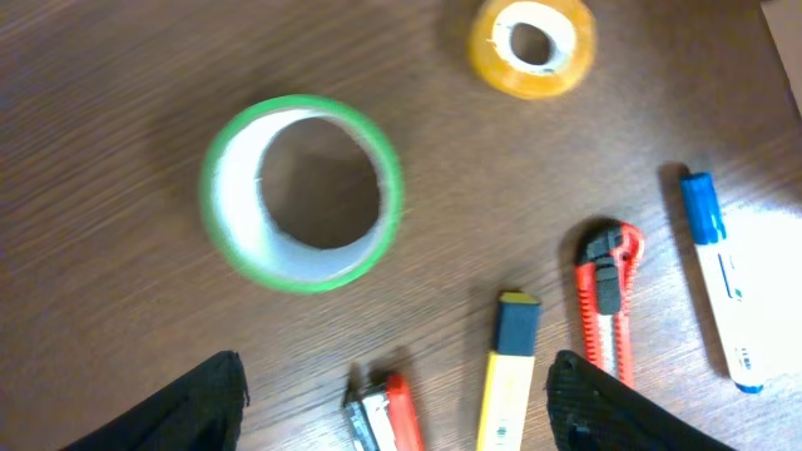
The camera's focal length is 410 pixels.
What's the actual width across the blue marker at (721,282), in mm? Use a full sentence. Width-wise, the blue marker at (721,282) comes in at 18 millimeters.
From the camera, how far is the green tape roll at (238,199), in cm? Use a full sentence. The range from the camera to the green tape roll at (238,199) is 20.5 centimeters.
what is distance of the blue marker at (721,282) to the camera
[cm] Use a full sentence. The blue marker at (721,282) is at a depth of 22.5 centimeters.
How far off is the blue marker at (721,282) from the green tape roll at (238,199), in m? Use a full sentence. The blue marker at (721,282) lies at a distance from the green tape roll at (238,199) of about 0.266 meters.
